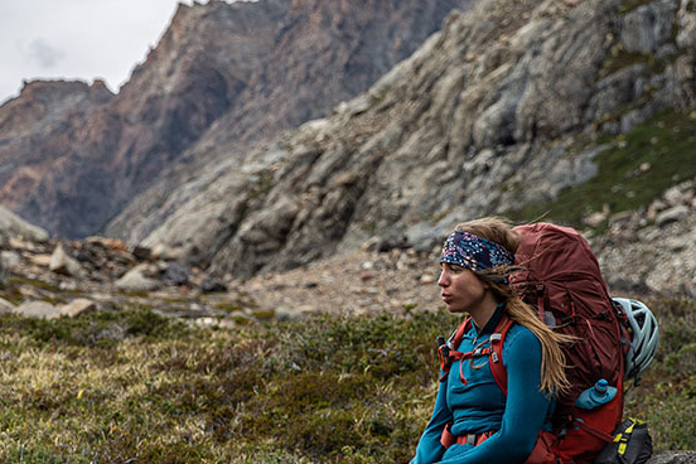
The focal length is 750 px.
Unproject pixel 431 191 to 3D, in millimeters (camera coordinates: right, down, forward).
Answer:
(4838, -2425, 45596)

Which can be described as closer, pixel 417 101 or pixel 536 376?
pixel 536 376

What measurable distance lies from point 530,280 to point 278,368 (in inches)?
304

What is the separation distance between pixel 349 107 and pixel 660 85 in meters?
34.9

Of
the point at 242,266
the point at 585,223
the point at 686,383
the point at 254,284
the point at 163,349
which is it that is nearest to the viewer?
the point at 686,383

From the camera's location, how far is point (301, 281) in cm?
3637

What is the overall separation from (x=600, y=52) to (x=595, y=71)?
3.98 feet

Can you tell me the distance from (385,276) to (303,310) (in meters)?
9.36

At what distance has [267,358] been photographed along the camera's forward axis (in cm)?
1230

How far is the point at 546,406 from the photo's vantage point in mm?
4543

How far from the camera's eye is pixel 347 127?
202 feet

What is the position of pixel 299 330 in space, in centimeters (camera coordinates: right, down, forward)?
(-93, 181, 1362)

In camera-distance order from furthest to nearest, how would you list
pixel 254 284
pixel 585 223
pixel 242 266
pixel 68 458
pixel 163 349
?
pixel 242 266, pixel 254 284, pixel 585 223, pixel 163 349, pixel 68 458

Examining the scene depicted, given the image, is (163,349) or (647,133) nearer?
(163,349)

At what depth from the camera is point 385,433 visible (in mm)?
9351

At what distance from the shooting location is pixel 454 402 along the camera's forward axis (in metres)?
4.96

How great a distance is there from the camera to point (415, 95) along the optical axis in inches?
2244

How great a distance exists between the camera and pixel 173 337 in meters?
14.8

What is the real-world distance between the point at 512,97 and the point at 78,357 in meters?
36.2

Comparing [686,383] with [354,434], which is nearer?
[354,434]

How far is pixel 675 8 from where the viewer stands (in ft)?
128

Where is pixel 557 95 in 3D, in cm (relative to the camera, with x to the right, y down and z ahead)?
(1115, -737, 4200)

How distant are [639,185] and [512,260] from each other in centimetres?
2896
